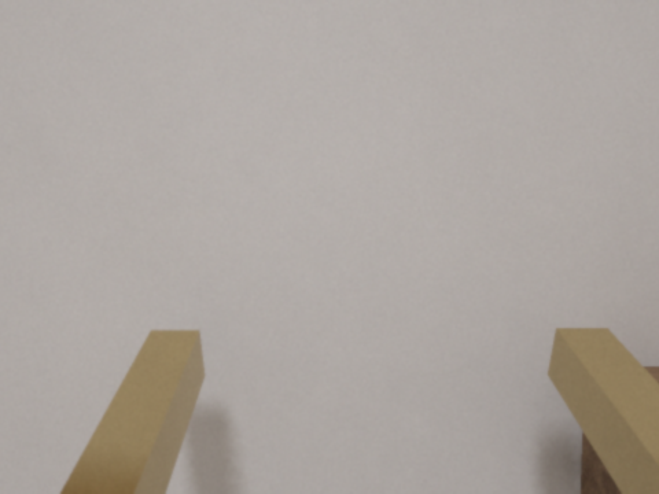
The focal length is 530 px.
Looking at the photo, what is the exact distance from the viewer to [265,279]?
0.416 ft

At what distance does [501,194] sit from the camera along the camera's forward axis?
130 mm

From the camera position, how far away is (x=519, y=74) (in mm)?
129

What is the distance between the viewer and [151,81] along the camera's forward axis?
0.122 m

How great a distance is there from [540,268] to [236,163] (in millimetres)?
78

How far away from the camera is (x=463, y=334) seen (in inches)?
5.19

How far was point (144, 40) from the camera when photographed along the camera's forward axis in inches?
4.76

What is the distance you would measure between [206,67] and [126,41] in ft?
0.062

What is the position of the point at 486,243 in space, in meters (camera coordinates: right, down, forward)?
(0.038, -0.001, 0.131)

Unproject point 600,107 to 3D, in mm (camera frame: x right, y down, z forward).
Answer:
(65, -34, 131)

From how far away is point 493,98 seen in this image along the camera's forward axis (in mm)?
129

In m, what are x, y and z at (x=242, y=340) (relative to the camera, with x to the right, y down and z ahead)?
(-0.021, 0.023, 0.127)

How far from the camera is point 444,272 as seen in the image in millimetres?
130

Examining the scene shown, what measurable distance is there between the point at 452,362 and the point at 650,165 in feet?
0.224

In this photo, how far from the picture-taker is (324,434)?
0.131m

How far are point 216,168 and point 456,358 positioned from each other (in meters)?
0.074
